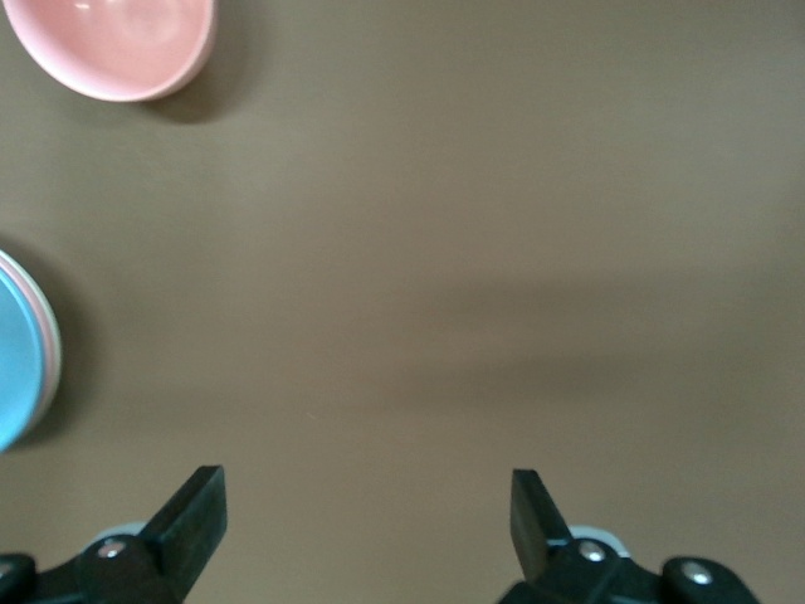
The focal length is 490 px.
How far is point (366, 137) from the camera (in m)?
0.40
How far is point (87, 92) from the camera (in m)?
0.34
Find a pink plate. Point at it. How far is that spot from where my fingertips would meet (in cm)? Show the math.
Where the fingertips would meet: pixel (373, 481), depth: about 16.4 cm
Pink plate: pixel (118, 50), depth: about 36.9 cm
Forward = object depth - fingertip depth = 36.9 - 16.4 = 20.5 cm
Right of the fingertips: about -20.9 cm
Down from the fingertips: about -25.3 cm
Total distance = sqrt(forward^2 + right^2 + down^2) = sqrt(20.5^2 + (-20.9)^2 + (-25.3)^2) = 38.7 cm
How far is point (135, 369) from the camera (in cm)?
42.9
